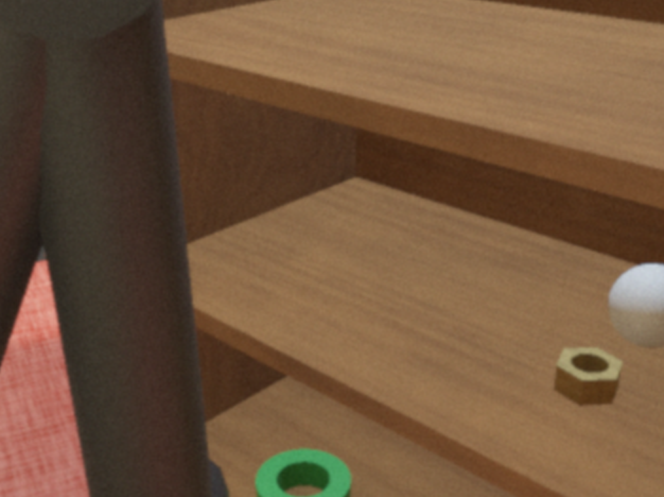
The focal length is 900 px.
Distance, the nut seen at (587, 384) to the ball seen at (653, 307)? 5.5 centimeters or so.
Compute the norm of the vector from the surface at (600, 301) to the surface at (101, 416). 27.9 centimeters
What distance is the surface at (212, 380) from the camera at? 59.8 centimeters.
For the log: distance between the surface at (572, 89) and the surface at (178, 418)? It's about 19.5 centimeters.
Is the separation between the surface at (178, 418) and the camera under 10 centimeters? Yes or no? no
